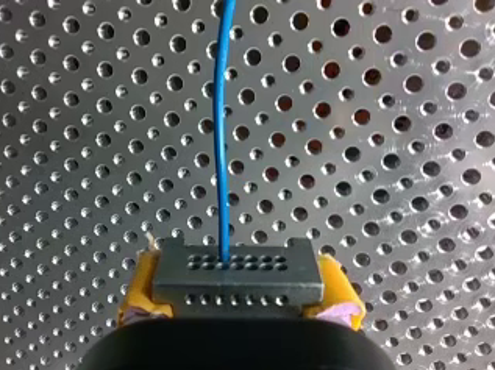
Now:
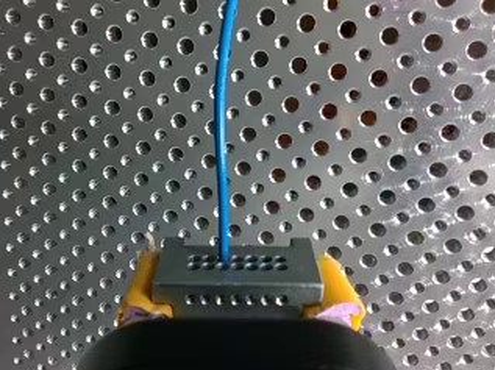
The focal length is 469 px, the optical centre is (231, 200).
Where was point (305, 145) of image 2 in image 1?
[298, 144]
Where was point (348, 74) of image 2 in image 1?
[342, 72]
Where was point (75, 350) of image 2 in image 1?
[68, 350]
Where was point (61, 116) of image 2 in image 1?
[53, 114]
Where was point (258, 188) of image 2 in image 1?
[251, 187]
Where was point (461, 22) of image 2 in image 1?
[454, 20]
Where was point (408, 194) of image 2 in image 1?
[401, 193]
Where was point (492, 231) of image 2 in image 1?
[485, 230]
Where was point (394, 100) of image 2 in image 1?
[387, 99]
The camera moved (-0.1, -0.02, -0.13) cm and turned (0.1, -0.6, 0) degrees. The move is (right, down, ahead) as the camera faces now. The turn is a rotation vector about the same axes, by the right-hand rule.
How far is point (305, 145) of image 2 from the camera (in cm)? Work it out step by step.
Match in image 1: (298, 144)
Lens distortion: small
With the camera's turn undone = (298, 144) rotated by (-0.1, 0.6, 0) degrees = (303, 145)
Disparity in x = 303 − 305 = -2 px, too small to triangulate
Depth ≈ 25.4 cm
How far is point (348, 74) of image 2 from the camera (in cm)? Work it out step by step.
Match in image 1: (342, 72)
Lens distortion: small
With the camera's turn undone = (342, 72) rotated by (-0.1, 0.6, 0) degrees = (347, 73)
Disparity in x = 347 − 348 = -1 px, too small to triangulate
Depth ≈ 23.6 cm
